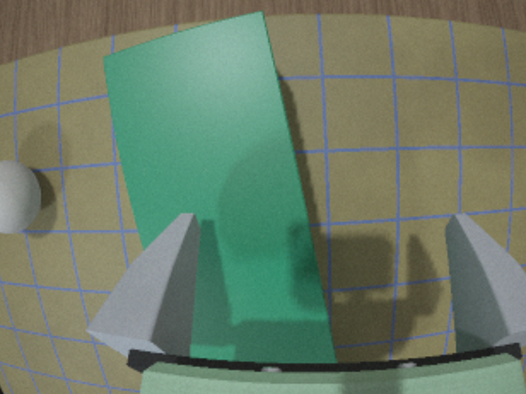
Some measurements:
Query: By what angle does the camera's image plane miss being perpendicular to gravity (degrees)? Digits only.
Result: 9
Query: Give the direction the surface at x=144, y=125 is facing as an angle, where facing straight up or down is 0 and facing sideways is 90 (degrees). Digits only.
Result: 0
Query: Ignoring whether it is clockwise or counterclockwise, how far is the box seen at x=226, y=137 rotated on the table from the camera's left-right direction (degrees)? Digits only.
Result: 77
